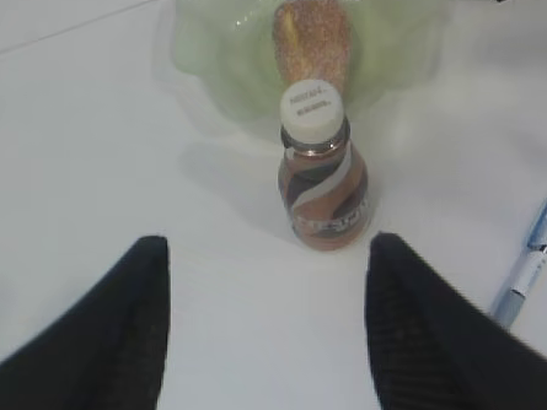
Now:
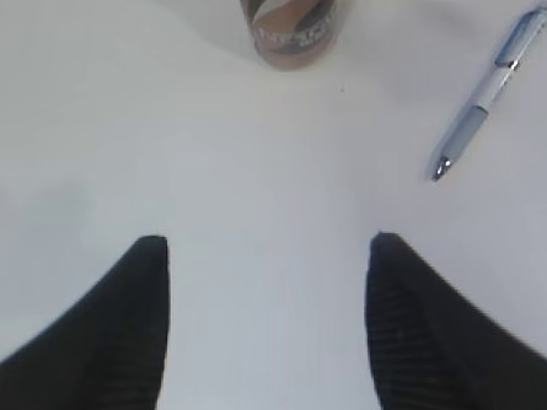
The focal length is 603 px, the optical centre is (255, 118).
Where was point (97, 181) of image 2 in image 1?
hidden
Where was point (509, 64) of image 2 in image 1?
[541, 247]
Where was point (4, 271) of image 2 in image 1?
out of view
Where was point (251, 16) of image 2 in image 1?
[290, 204]
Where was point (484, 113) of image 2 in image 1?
[522, 297]
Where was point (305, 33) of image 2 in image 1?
[340, 220]
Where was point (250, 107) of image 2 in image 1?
[289, 288]
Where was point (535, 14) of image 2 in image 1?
out of view
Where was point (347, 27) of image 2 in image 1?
[380, 209]
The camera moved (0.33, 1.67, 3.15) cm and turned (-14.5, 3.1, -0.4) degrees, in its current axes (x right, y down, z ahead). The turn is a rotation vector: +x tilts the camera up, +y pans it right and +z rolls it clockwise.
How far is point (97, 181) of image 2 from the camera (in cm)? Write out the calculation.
In image 1: hidden, so can't triangulate
Depth by eye ≈ 40.8 cm
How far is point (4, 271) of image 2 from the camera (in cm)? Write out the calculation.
In image 1: out of view, so can't triangulate
Depth by eye ≈ 39.8 cm
